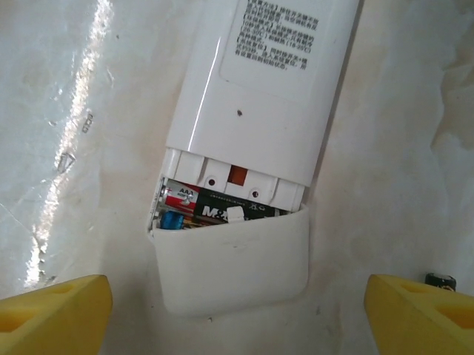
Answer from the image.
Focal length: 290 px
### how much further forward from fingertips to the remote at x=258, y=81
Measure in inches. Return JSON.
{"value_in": 1.4}

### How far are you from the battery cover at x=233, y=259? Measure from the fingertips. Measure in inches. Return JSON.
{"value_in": 0.5}

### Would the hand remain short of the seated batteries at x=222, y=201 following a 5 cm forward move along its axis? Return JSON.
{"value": false}

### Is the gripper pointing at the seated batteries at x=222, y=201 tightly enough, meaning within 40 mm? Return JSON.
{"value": true}

